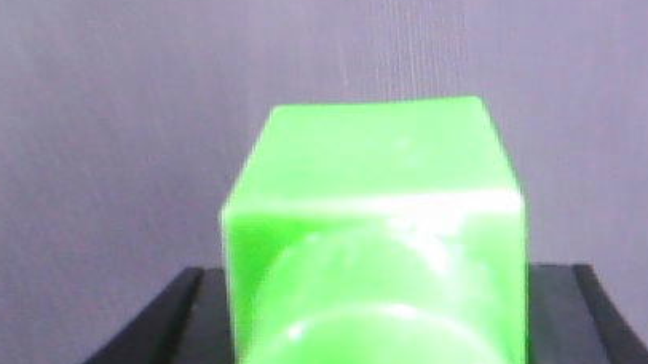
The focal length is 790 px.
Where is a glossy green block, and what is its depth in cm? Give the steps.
Location: (375, 221)
Edges: (230, 304), (525, 304)
Apparent size = 525 - 230 = 295 px
Actual size ≈ 3.4 cm
Distance from the camera = focal length · actual size / apparent size = 790 · 3.4 / 295 = 9.1 cm
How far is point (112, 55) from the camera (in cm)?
31.6
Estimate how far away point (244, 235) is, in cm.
9.2
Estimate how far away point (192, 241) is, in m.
0.29
